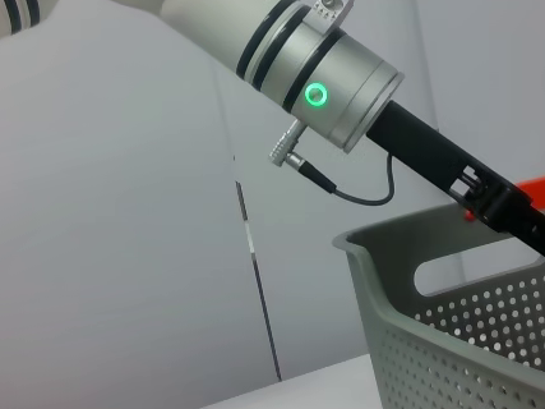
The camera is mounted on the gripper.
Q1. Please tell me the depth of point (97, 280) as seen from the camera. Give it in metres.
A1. roughly 0.924 metres

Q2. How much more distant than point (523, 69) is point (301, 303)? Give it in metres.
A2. roughly 0.201 metres

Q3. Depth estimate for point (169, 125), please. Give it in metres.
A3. roughly 0.916 metres

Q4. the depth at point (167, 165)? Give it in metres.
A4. roughly 0.921 metres

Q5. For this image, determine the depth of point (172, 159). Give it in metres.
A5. roughly 0.921 metres

